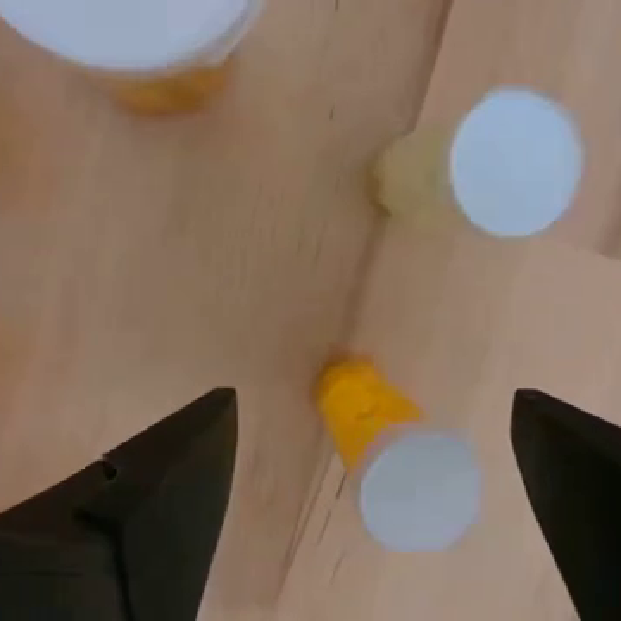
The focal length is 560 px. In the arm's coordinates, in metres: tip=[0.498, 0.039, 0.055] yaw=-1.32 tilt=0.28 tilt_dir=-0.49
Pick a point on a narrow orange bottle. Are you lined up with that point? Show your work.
Narrow orange bottle: pixel (388, 456)
Where the gripper would land: (327, 348)
Offset right in the picture ≈ 0.001 m
Offset up in the picture ≈ -0.008 m
Picture right, in the arm's axes = (cos(yaw), sin(yaw)) = (cos(-1.32), sin(-1.32)) = (0.248, -0.969)
Picture up, in the arm's axes = (-sin(yaw), cos(yaw)) = (0.969, 0.248)
Move = offset right × picture right + offset up × picture up = 0.001 × (0.248, -0.969) + (-0.008) × (0.969, 0.248) = (-0.008, -0.003) m
Target = tip + move = (0.498, 0.039) + (-0.008, -0.003) = (0.490, 0.036) m
Distance to move = √((-0.008)² + (-0.003)²) = 0.009 m
Lined up (within 0.02 m)? 0.009 < 0.02, so yes
